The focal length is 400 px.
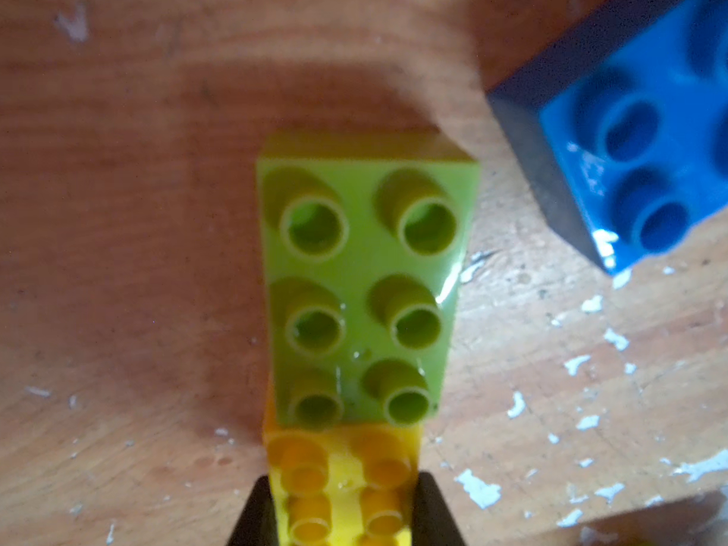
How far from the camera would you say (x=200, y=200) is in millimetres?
74

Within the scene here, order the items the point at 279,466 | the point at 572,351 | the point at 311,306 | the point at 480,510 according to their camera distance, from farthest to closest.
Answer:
the point at 480,510
the point at 572,351
the point at 279,466
the point at 311,306

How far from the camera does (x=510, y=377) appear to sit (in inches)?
4.12

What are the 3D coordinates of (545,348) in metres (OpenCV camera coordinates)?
(0.045, 0.018, 0.101)

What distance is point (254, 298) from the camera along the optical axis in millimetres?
85

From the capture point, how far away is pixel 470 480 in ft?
0.400

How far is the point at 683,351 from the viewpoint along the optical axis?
107 mm

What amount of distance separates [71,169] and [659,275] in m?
0.124

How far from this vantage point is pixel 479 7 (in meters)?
0.065

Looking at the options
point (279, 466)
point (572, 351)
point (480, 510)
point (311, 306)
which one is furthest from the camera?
point (480, 510)

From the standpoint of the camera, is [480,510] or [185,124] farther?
[480,510]

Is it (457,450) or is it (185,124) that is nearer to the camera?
(185,124)

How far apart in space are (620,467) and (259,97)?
14.2cm

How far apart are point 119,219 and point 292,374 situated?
0.043 m

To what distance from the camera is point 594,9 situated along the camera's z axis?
0.223ft

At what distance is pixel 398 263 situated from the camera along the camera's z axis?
62mm

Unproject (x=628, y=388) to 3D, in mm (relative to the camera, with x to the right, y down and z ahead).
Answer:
(71, 29, 112)

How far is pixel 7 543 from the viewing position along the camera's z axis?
11.1 cm

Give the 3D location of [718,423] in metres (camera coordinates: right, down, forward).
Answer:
(0.104, 0.042, 0.123)

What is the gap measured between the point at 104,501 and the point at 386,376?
0.308ft

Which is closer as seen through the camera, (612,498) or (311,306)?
(311,306)

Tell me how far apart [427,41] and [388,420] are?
0.200 feet

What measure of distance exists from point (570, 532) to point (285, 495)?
0.111 metres
